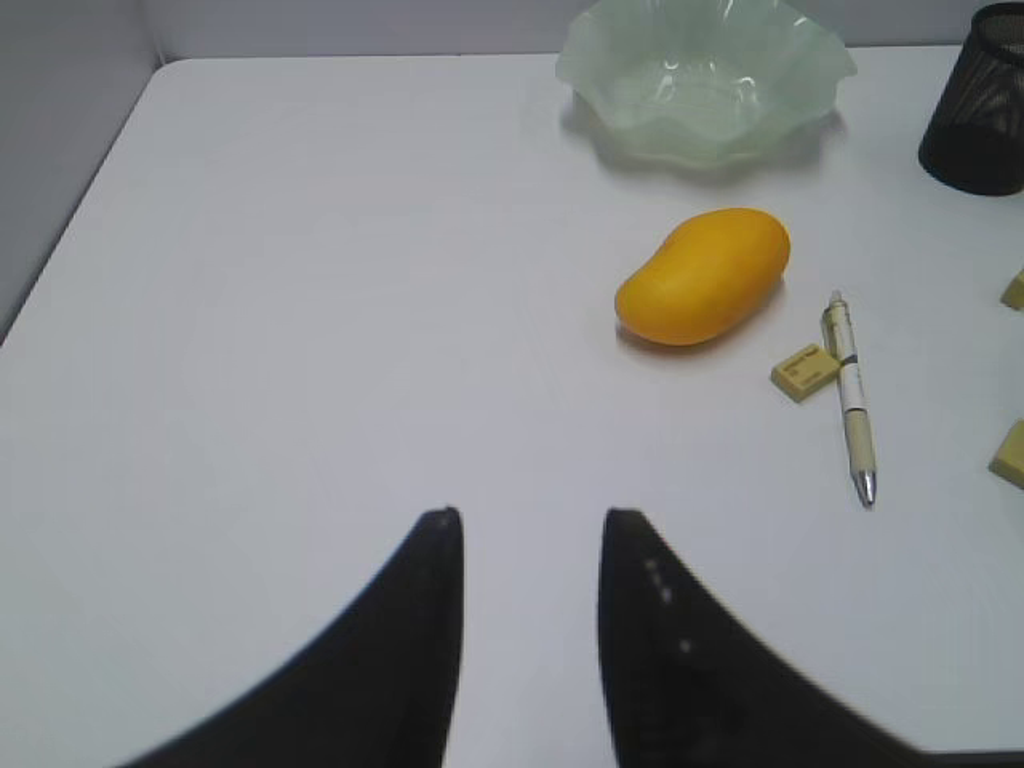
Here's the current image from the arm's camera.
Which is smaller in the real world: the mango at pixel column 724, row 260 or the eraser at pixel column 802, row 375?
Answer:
the eraser
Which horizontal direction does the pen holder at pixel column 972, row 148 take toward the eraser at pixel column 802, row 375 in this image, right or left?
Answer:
left
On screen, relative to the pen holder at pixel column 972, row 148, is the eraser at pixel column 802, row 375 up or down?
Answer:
down
